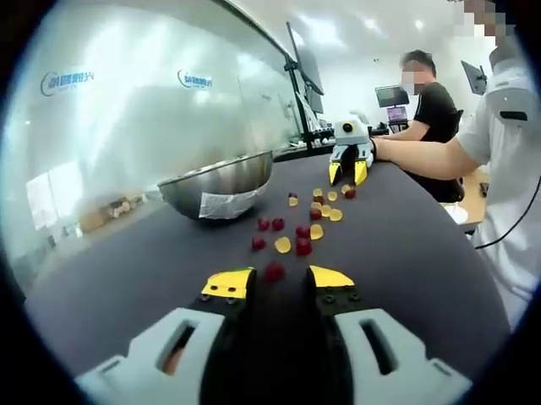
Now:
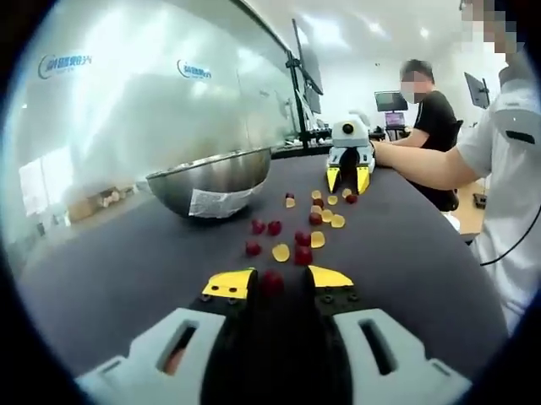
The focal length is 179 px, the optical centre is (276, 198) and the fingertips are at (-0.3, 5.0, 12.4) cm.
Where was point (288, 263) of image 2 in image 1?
[290, 254]
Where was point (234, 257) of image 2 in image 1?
[240, 253]
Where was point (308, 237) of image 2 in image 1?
[307, 230]
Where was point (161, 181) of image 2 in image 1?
[173, 188]
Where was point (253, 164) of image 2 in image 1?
[256, 167]
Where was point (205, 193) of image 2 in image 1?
[214, 196]
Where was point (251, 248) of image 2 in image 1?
[256, 243]
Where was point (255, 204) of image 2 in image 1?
[260, 205]
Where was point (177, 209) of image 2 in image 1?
[188, 213]
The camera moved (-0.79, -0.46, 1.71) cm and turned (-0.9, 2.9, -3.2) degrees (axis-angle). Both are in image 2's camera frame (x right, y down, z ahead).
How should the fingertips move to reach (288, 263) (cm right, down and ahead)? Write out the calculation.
Match in image 1: (290, 254)
Lens distortion: small
With the camera's turn undone = (290, 254) rotated by (0.9, -2.9, 3.2) degrees = (278, 251)
Parallax in y = 251 - 263 = -12 px
Pixels from centre = 251 - 198 = 53 px
Depth = (focal length * move down - pixels from centre * move ahead) / parallax = (179 * (-0.46) - 53 * 1.71) / (-12) = (-82.34 - 90.63) / (-12) = -172.97 / (-12) = 14.4 cm
Right of the camera: about 1.1 cm
Down from the camera: about 5.5 cm
From the fingertips = (right, down, depth) - fingertips = (1.1, 5.5, 14.4) - (-0.3, 5.0, 12.4) = (1.4, 0.5, 2.0) cm
Between the fingers? no
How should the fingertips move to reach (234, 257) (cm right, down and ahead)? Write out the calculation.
Match in image 1: (240, 253)
Lens distortion: small
With the camera's turn undone = (240, 253) rotated by (0.9, -2.9, 3.2) degrees = (228, 248)
Parallax in y = 248 - 257 = -9 px, too small to triangulate
Estimated depth: about 17.1 cm
Right of the camera: about -4.2 cm
Down from the camera: about 6.0 cm
From the fingertips = (right, down, depth) - fingertips = (-4.2, 6.0, 17.1) - (-0.3, 5.0, 12.4) = (-3.9, 1.0, 4.7) cm
Between the fingers? no
